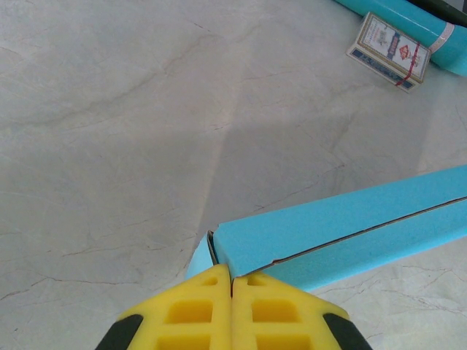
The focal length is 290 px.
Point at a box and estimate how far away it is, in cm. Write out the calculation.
Location: (383, 49)
Opposite edges: (359, 33), (423, 74)
Size in pixels = sqrt((423 - 359)^2 + (74 - 33)^2) = 76 px
Physical size ≈ 8.7 cm
Distance = focal length * physical size / size in pixels = 290 * 8.7 / 76 = 33.2 cm
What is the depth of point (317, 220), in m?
0.116
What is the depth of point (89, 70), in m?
0.246
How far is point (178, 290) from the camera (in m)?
0.074
